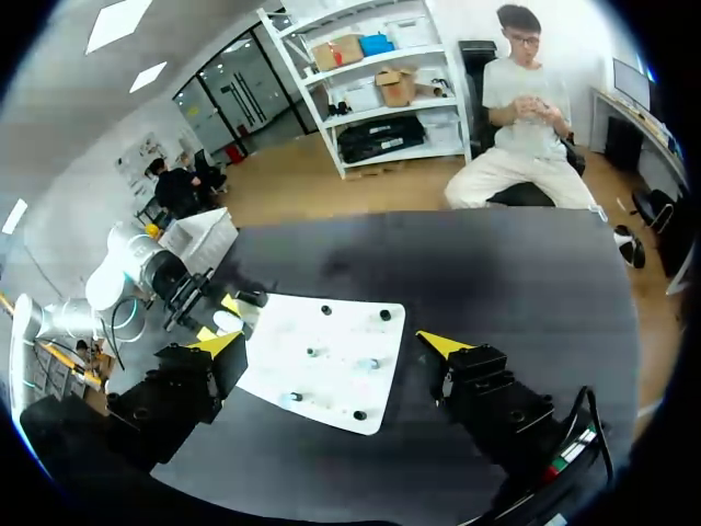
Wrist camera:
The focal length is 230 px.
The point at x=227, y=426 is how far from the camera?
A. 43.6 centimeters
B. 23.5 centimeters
B. 23.5 centimeters
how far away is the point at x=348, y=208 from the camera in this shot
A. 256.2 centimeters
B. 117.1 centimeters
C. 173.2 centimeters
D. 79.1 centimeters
C. 173.2 centimeters
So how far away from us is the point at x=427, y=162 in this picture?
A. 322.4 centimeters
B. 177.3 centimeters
B. 177.3 centimeters
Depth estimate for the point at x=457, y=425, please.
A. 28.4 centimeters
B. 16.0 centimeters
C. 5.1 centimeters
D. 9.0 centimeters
B. 16.0 centimeters
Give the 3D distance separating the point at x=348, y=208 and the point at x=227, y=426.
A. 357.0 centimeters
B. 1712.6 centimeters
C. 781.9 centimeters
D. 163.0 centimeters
D. 163.0 centimeters
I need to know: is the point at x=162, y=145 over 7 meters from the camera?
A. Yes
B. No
B. No
